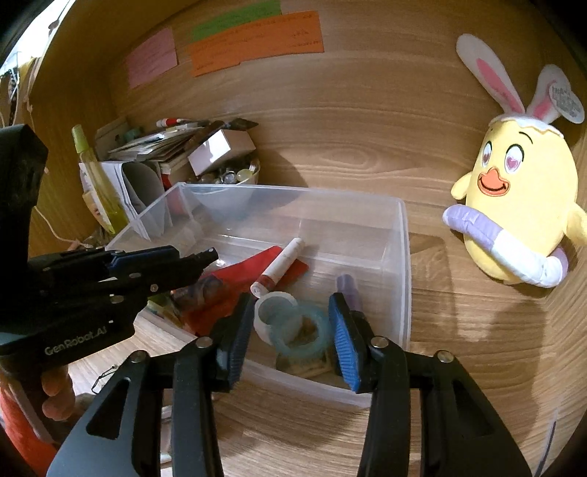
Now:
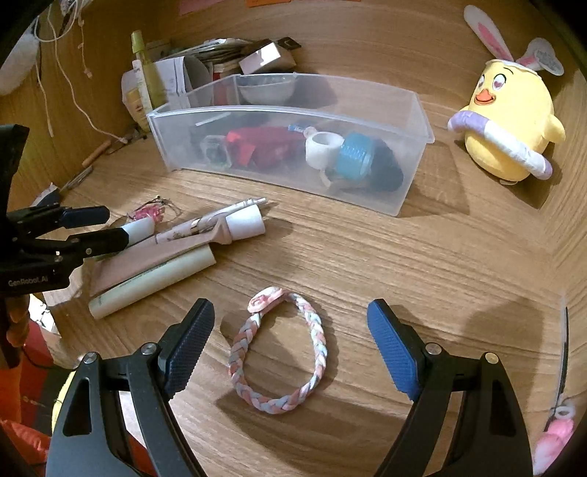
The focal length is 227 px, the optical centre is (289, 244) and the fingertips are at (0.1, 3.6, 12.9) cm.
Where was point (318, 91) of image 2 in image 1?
[279, 196]
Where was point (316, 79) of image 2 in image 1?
[274, 190]
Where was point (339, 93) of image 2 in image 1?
[304, 196]
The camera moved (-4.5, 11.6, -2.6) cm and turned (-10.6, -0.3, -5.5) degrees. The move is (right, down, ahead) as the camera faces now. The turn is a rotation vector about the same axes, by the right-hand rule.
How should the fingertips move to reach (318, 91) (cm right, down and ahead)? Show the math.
Match in image 1: (279, 196)
Lens distortion: too large to triangulate
Estimated depth ≈ 24.2 cm
Right of the camera ≈ 3.7 cm
Down from the camera ≈ -19.5 cm
From the fingertips = (right, down, depth) − fingertips = (3.7, -19.5, 24.2) − (0.1, 3.6, 12.9) = (3.6, -23.1, 11.3) cm
Between the fingers? no
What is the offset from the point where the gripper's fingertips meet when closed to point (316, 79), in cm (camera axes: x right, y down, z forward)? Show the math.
Match in image 1: (274, 190)
Lens distortion: too large to triangulate
Estimated depth ≈ 22.8 cm
Right of the camera ≈ 3.4 cm
Down from the camera ≈ -20.6 cm
From the fingertips = (right, down, depth) − fingertips = (3.4, -20.6, 22.8) − (0.1, 3.6, 12.9) = (3.3, -24.2, 9.9) cm
Between the fingers? no
